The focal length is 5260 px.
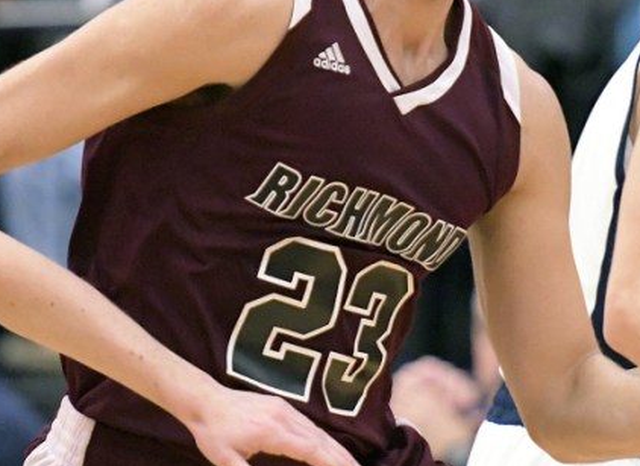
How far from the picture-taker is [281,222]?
31.4 feet

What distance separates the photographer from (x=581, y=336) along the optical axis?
10.1m

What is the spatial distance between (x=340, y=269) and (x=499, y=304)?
60 cm

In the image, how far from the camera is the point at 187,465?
9.68 m

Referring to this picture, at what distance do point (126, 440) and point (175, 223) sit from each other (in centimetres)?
47

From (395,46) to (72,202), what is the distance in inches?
319

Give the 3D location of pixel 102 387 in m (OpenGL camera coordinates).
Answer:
(-0.41, -0.29, -9.81)

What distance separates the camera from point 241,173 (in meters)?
9.50

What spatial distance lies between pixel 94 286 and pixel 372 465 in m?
0.64

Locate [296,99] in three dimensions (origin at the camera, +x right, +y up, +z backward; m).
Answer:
(-0.04, 0.24, -9.49)

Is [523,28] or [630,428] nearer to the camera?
[630,428]

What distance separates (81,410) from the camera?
988 centimetres

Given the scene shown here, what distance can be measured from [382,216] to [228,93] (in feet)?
1.22

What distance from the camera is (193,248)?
31.3 ft

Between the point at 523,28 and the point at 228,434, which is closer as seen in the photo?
the point at 228,434

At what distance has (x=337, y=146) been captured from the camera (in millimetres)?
9502

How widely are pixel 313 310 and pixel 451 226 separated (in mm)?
322

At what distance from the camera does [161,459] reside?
31.8 ft

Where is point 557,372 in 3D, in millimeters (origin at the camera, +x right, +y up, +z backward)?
(452, -266, -10024)

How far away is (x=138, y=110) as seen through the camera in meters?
9.28
